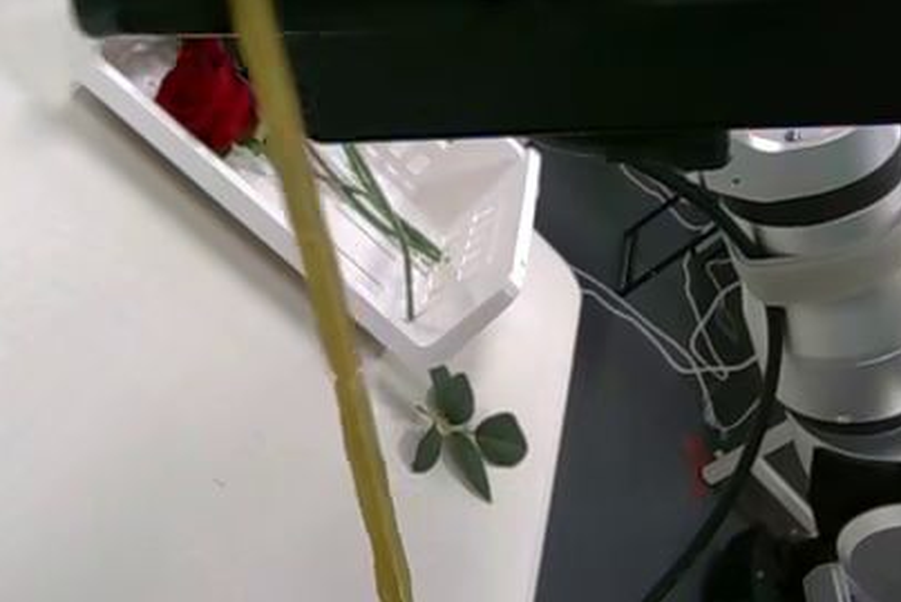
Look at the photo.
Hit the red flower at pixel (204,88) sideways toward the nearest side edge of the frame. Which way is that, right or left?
left

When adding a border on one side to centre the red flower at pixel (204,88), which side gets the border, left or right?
left

